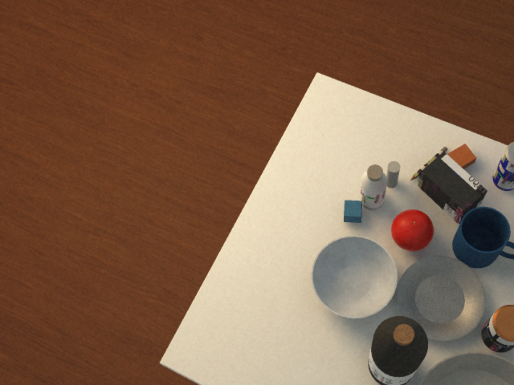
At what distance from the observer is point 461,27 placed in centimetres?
254.9

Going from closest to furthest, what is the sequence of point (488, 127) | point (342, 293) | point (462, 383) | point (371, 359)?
point (371, 359)
point (462, 383)
point (342, 293)
point (488, 127)

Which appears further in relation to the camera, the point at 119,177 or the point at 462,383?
the point at 119,177

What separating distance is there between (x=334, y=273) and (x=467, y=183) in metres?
0.315

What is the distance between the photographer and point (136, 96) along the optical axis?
259.0 centimetres

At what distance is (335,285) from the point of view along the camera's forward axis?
1.452m

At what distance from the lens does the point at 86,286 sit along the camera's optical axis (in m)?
2.348

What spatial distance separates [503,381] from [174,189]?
1.361 m

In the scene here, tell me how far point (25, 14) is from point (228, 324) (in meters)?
1.824

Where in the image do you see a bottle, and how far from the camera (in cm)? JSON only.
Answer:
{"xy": [397, 350], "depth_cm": 112.8}

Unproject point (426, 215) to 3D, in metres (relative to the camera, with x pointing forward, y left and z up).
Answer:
(1.425, -0.331, -0.045)

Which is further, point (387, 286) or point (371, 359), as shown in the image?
point (387, 286)

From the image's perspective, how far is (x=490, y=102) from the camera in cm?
243.2

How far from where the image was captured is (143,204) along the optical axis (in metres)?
2.432

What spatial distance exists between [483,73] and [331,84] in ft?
3.463

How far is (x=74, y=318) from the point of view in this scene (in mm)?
2313

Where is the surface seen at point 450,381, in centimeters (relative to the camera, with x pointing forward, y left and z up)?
(136.2, -36.1, -35.4)

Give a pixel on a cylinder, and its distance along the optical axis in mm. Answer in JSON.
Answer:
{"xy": [393, 174], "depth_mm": 1451}

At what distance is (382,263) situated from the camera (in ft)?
4.716
